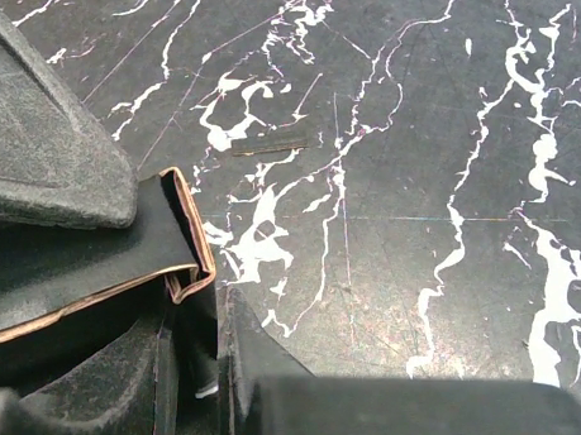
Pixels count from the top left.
A string stretched from the point at (x=298, y=249) to the point at (x=489, y=333) would measure 66 mm.
The point at (x=180, y=429) appears at a camera distance of 155 mm.
Looking through the camera, the point at (x=55, y=254) is about 99 mm away.
As far as I can tell, the point at (x=119, y=353) is 93 mm from the camera.
Measured from the camera, the point at (x=438, y=82) is 241 mm away.
The camera is separated from the point at (x=181, y=108) by 224 mm.
In camera coordinates, the point at (x=489, y=333) has a depth of 180 mm.
The estimated distance from the point at (x=438, y=82) to the point at (x=119, y=353) is 192 mm.
